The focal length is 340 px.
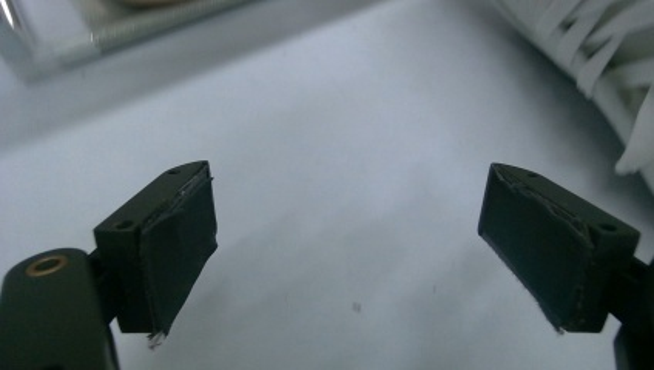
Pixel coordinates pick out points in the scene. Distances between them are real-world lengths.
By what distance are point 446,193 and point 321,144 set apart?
57 mm

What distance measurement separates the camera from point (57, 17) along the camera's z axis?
0.17 metres

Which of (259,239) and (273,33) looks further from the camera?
(273,33)

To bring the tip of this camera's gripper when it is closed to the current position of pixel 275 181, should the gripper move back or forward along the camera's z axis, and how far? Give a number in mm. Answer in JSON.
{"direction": "forward", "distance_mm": 24}

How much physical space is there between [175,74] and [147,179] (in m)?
0.06

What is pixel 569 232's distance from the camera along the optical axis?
0.216ft

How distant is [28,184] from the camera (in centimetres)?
12.9

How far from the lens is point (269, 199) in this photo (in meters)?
0.13

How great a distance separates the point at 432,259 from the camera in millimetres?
125

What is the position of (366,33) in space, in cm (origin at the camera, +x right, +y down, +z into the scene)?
(2.3, -8.3, 18.3)

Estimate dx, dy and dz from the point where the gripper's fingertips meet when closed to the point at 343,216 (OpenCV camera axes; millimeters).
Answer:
(-4, 6, 18)

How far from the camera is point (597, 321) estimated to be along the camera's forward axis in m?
0.07

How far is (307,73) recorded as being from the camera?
16.7 centimetres

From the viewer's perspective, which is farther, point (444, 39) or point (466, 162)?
point (444, 39)

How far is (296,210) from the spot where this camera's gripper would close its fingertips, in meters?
0.03

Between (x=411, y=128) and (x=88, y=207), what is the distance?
0.14 metres

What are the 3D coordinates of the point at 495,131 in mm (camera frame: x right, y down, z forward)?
(80, -25, 157)

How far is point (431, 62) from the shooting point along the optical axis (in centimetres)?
17.5

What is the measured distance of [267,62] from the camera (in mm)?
169

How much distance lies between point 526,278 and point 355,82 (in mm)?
119

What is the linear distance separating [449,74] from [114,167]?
0.16m

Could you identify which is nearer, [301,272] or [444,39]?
[301,272]

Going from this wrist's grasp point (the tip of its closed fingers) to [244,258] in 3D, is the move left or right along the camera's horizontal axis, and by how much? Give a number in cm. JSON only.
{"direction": "left", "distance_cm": 4.0}

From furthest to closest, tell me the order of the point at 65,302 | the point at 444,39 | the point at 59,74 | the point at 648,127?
the point at 444,39 → the point at 59,74 → the point at 648,127 → the point at 65,302

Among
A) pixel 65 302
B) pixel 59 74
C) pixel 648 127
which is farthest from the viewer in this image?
pixel 59 74

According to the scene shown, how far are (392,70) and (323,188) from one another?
7.8 cm

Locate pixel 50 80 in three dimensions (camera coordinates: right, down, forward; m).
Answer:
(-0.128, -0.048, 0.154)
